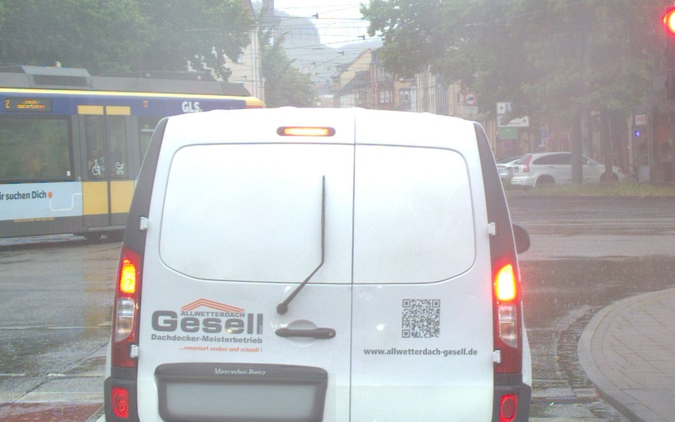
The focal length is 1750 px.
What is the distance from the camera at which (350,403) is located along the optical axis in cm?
681

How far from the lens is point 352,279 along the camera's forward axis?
6.84m

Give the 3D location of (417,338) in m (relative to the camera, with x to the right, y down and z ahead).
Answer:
(0.31, 0.50, 6.87)

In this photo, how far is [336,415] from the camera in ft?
22.3

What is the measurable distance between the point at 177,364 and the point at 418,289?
99 cm

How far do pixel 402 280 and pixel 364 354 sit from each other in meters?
0.32

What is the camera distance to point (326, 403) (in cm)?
684

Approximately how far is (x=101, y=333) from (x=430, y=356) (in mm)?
1292

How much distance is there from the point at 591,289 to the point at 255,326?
1332 mm

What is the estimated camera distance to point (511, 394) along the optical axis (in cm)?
679

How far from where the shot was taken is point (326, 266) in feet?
22.5

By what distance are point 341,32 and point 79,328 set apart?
1.53m

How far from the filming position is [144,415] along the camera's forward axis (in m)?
6.87

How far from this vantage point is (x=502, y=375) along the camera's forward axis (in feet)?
22.5

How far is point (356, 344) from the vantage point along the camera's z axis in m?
6.86

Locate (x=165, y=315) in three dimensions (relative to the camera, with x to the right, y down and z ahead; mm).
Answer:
(-678, 409, 6923)

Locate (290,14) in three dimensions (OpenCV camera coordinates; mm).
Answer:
(-187, -773, 6910)

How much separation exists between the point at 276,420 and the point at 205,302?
538 millimetres
